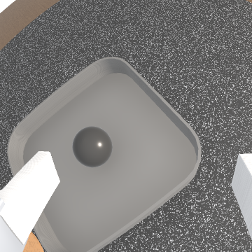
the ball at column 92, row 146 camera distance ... 181 millimetres
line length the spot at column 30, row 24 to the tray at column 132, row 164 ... 462 millimetres
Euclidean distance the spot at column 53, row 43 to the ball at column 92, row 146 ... 273 millimetres
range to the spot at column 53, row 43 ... 349 millimetres
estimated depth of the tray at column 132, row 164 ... 205 millimetres
